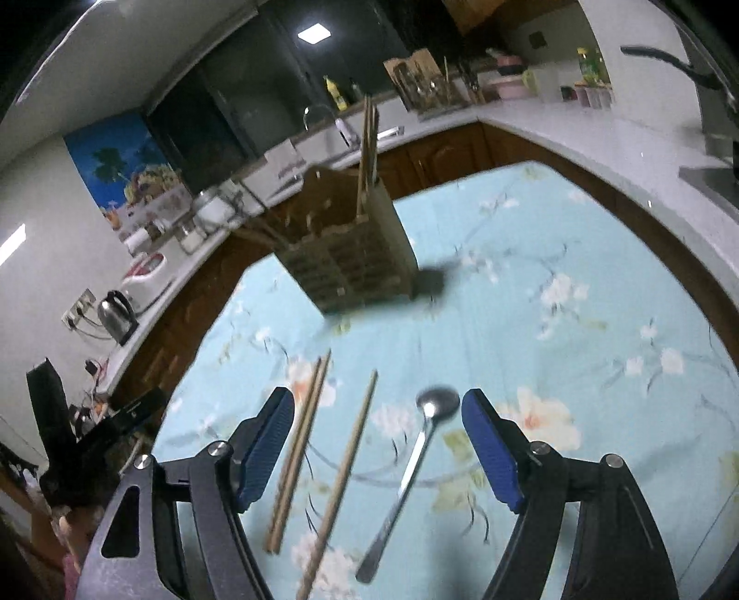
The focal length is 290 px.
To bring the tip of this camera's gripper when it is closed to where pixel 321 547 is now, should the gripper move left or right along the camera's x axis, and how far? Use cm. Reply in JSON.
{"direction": "left", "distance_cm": 4.4}

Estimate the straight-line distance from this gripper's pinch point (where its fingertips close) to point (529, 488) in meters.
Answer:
0.083

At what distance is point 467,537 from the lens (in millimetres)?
139

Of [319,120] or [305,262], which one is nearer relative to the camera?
[305,262]

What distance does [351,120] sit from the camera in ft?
4.677

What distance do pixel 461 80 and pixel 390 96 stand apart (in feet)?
1.422

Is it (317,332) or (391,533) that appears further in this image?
(317,332)

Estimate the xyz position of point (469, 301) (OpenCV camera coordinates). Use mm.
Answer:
(100, -16, 292)

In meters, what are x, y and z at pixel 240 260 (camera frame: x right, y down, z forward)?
(-0.769, -0.322, 1.477)

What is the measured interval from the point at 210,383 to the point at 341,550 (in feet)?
1.180

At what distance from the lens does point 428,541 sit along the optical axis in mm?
147

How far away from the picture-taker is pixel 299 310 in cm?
44.0

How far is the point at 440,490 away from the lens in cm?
17.2

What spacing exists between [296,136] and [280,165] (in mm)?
229

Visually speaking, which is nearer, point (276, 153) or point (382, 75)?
point (382, 75)

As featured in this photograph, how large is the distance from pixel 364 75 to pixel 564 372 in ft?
6.336

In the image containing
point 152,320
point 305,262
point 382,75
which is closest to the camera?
point 305,262

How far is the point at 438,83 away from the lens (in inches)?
43.28

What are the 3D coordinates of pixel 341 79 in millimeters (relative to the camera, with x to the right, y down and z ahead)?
(-215, -1509, 1326)

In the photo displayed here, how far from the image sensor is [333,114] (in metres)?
1.388

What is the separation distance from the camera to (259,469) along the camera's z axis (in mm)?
76

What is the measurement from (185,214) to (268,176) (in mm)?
750

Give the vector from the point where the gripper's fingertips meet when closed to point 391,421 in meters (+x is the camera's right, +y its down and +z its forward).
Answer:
(0.013, 0.054, 0.105)

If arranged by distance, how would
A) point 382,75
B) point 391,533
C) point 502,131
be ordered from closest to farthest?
point 391,533
point 502,131
point 382,75

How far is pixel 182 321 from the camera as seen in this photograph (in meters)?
1.058

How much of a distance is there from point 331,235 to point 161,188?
7.520 ft

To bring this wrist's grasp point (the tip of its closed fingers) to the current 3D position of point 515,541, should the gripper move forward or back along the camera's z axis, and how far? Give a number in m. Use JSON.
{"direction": "back", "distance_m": 0.087}
